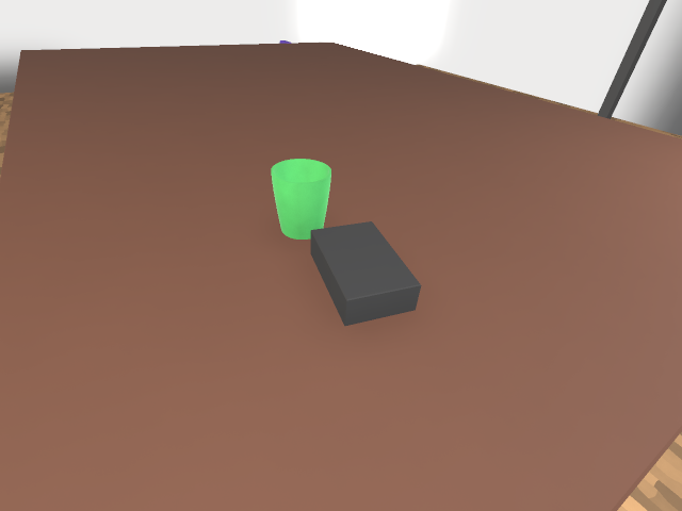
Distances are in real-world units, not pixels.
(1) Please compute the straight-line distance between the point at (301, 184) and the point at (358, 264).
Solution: Approximately 0.093 m.
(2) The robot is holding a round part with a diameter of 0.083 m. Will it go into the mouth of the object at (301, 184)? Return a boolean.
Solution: False
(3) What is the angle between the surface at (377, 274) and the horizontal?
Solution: Approximately 0°.
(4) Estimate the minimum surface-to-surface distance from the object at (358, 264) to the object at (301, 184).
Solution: Approximately 0.022 m.
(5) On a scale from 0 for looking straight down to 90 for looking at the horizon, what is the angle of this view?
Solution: Approximately 53°.
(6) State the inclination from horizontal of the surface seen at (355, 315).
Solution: Approximately 90°.
